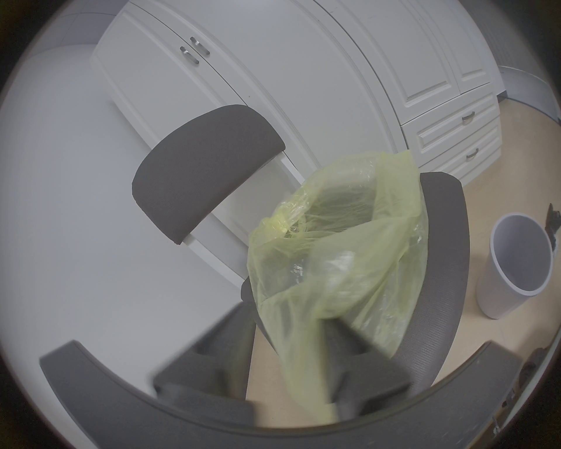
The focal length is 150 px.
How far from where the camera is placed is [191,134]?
0.941 ft

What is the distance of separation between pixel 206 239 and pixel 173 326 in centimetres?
46.2

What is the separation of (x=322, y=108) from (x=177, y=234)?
0.517 m

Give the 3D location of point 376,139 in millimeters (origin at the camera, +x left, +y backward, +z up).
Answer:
(-322, -415, 288)

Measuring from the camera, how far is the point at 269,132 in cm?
37.3

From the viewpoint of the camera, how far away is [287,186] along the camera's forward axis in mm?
541

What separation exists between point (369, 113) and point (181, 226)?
61.0 centimetres

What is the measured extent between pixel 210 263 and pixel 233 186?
18.6 cm

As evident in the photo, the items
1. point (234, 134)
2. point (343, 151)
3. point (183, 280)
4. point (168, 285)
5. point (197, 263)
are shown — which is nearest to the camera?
point (234, 134)

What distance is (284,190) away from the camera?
0.549 metres

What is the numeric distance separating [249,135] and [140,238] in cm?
59.3

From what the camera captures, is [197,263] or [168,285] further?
[197,263]

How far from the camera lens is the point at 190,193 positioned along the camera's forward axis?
11.28 inches

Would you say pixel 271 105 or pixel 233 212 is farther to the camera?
pixel 233 212

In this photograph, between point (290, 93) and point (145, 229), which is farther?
point (145, 229)

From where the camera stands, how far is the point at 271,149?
0.376 metres

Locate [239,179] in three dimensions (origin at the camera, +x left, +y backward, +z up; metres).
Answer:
(0.097, -0.341, 0.107)

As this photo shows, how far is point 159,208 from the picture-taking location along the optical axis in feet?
0.834

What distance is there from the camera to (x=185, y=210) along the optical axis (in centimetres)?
28.2

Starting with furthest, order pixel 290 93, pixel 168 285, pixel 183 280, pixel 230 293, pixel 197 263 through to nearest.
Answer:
pixel 230 293 → pixel 197 263 → pixel 183 280 → pixel 168 285 → pixel 290 93

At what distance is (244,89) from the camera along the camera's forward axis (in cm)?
35.8

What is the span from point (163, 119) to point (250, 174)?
1.466ft

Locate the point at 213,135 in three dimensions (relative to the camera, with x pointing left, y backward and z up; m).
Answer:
(0.158, -0.307, 0.212)
